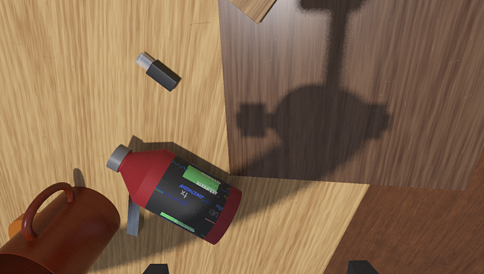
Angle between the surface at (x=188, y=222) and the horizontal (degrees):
1
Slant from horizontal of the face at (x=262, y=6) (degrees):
0
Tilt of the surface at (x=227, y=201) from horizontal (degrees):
69
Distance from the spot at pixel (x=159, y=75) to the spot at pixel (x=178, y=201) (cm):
13.2
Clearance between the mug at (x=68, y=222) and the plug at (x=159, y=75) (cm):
18.3
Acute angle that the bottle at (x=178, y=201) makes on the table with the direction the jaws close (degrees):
32
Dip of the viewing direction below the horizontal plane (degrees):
60
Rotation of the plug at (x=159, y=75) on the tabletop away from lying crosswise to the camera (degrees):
38
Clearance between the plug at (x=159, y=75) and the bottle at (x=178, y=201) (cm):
6.6
